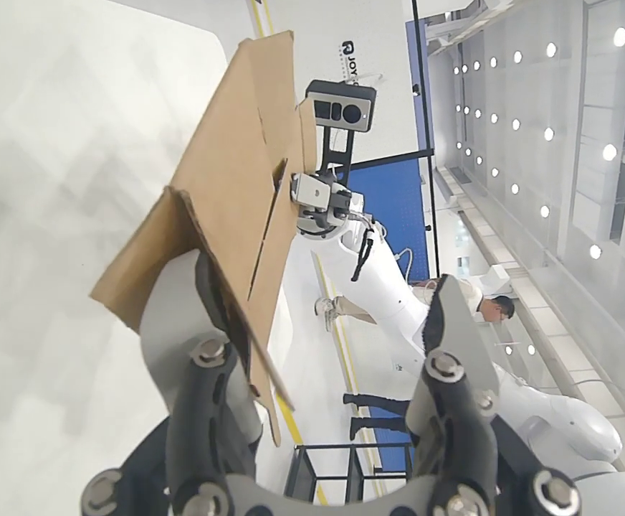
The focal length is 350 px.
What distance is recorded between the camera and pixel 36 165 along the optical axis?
257mm

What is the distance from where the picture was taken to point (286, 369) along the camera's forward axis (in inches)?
88.09

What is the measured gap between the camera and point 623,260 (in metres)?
3.790

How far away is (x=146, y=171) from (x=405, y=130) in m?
2.766

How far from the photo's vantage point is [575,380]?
4.305 meters

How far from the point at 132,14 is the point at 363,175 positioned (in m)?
2.772

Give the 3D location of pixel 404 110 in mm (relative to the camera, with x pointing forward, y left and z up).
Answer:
(2747, -732, 1169)

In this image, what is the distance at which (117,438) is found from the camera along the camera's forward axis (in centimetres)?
29.1

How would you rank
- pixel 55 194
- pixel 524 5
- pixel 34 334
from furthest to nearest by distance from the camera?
pixel 524 5 > pixel 55 194 > pixel 34 334

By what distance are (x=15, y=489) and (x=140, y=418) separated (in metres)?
0.119

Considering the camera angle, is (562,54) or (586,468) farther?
(562,54)

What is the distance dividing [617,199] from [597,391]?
2.495 metres

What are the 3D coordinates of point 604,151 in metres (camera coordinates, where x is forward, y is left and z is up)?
(3.773, -3.435, 1.267)

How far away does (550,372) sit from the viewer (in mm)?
4710

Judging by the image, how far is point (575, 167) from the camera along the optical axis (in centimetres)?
429.8

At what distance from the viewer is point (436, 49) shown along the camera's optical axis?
5.913m

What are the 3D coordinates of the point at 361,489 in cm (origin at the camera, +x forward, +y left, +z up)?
(199.8, -30.0, -143.0)

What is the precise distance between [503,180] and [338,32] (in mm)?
4660

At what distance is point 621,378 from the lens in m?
3.890

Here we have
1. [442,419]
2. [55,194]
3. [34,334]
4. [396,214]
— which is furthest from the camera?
[396,214]

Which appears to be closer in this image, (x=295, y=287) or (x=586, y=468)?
(x=586, y=468)

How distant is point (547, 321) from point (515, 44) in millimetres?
4235
